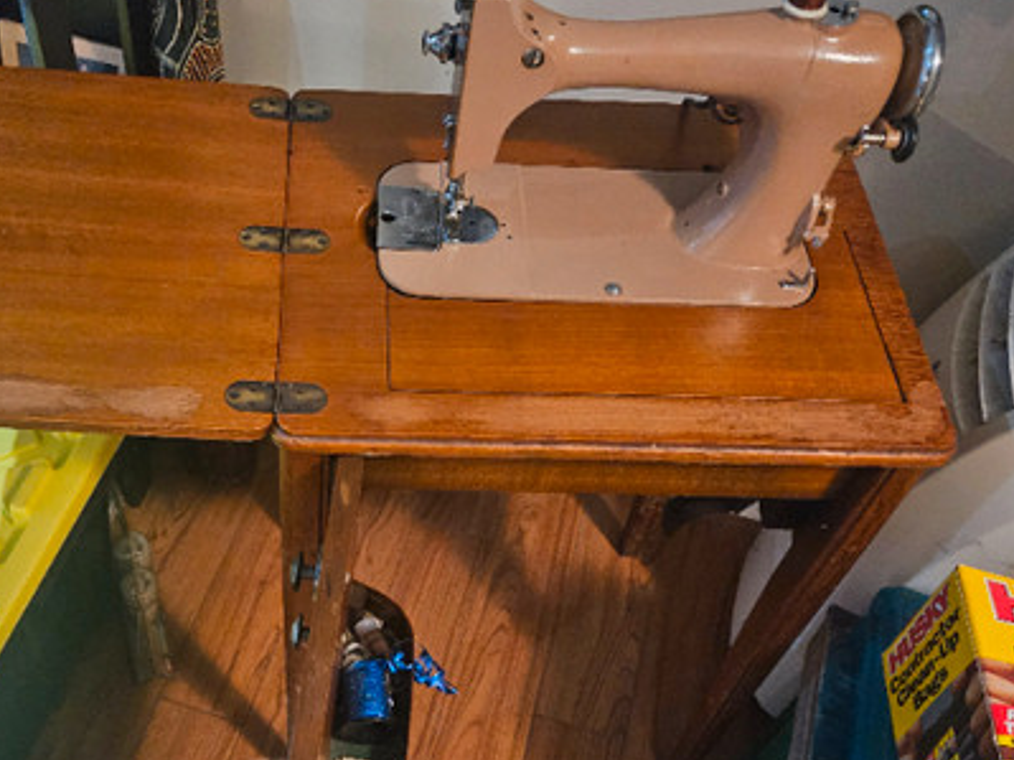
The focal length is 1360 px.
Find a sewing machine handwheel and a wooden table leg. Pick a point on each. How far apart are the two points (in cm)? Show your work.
Sewing machine handwheel: pixel (916, 64), depth ≈ 101.3 cm
Wooden table leg: pixel (306, 735), depth ≈ 100.6 cm
Gap across the image ≈ 67.2 cm
Depth gap = 101.3 - 100.6 = 0.7 cm
Total distance = sqrt(gap across the image^2 + depth gap^2) = sqrt(67.2^2 + 0.7^2) = 67.2 cm
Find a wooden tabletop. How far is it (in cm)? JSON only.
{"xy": [169, 293], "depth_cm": 111.3}
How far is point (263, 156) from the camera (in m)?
1.222
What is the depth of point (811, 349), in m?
1.111
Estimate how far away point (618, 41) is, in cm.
104.0
